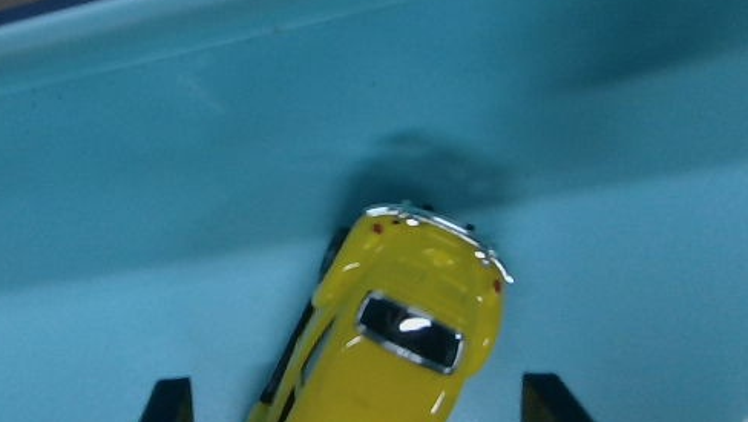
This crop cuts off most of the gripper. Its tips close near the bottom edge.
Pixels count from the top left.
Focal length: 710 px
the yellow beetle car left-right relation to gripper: Right
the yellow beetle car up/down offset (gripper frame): Up 1.2 cm
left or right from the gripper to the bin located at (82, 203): Left
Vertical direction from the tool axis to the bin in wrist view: Up
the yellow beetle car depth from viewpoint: 17.6 cm
